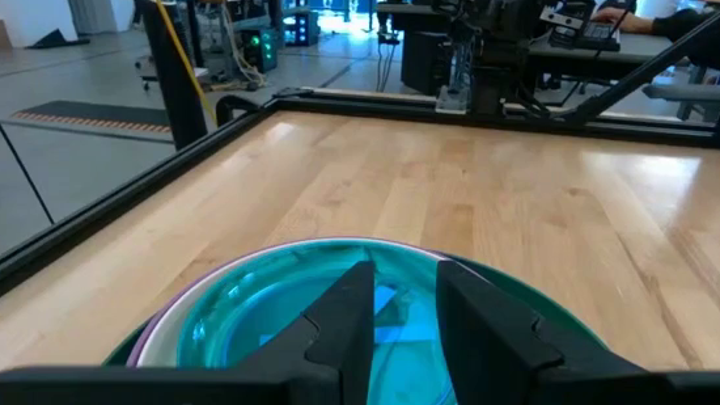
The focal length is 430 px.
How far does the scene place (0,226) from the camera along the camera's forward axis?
2092mm

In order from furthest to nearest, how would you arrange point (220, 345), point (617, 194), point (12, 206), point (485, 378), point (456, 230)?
point (12, 206), point (617, 194), point (456, 230), point (220, 345), point (485, 378)

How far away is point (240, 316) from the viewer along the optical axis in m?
0.240

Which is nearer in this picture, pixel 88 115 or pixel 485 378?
pixel 485 378

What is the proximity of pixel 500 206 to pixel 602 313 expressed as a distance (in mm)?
171

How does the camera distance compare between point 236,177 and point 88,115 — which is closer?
point 236,177

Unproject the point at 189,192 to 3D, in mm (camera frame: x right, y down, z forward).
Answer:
(-194, -12, 484)

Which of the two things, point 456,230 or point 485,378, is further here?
point 456,230

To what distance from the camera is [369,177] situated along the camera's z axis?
1.709ft

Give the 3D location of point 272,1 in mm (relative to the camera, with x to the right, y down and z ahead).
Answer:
(-866, -1987, 4247)

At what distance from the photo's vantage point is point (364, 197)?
1.569 ft

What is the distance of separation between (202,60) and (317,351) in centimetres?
413.6

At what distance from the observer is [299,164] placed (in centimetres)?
55.6

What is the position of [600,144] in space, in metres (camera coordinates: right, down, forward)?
(0.359, -0.086, 0.628)

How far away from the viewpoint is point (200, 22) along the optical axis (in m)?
3.650

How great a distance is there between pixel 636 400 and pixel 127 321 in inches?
13.19

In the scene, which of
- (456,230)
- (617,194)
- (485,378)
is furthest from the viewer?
(617,194)

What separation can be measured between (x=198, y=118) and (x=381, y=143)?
1.112m

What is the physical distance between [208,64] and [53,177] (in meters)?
1.718

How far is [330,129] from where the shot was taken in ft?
2.237

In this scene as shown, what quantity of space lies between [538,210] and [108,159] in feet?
9.792

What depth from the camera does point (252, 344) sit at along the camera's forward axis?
0.228 metres

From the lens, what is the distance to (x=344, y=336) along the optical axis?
0.066 metres
